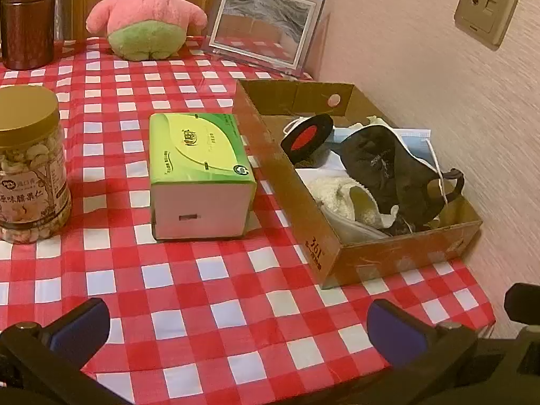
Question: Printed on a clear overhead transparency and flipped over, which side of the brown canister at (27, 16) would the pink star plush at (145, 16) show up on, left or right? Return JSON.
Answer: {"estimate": "left"}

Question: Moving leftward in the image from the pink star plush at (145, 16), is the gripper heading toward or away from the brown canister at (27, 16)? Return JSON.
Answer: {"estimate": "toward"}

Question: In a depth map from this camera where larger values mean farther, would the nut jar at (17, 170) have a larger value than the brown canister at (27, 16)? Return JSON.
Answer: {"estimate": "no"}

